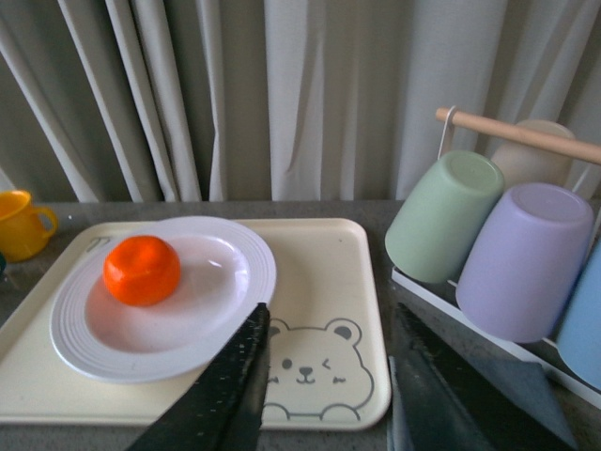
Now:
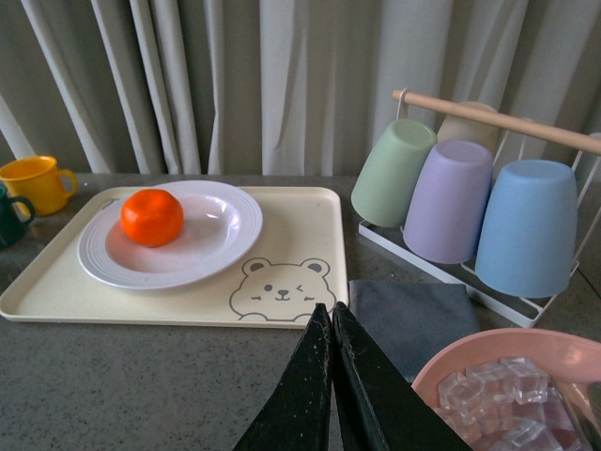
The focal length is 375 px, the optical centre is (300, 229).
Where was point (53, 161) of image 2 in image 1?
[28, 196]
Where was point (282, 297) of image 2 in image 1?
[305, 378]
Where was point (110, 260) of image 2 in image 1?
[89, 335]
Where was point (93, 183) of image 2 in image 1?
[78, 216]
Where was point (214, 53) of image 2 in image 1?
[211, 64]
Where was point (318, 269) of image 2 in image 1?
[347, 334]
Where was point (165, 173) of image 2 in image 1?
[161, 200]
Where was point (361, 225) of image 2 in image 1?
[394, 270]
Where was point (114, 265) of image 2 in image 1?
[94, 341]
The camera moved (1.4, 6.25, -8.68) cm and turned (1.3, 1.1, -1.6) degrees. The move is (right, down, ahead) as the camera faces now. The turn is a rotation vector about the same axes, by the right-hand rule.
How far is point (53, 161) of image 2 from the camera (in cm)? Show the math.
Same point in image 1: (28, 196)
Lens distortion: small
Without the rotation = (28, 196) rotated by (-1.3, -1.1, 1.6) degrees = (18, 196)
Shift in x = 18 - 53 = -35 px
Pixels from centre = 18 - 300 = -282 px
Depth = (focal length * move right - pixels from centre * move ahead) / shift = (375 * 1.4 - (-282) * (-8.68)) / (-35) = (525 - 2447.76) / (-35) = -1922.76 / (-35) = 54.9 cm
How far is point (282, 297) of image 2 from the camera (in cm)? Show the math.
Same point in image 1: (305, 378)
Lens distortion: small
Without the rotation = (305, 378) rotated by (-1.3, -1.1, 1.6) degrees = (293, 388)
Shift in y = 388 - 297 = 91 px
Pixels from centre = 388 - 229 = 159 px
Depth = (focal length * move down - pixels from centre * move ahead) / shift = (375 * 6.25 - 159 * (-8.68)) / 91 = (2343.75 - (-1380.12)) / 91 = 3723.87 / 91 = 40.9 cm
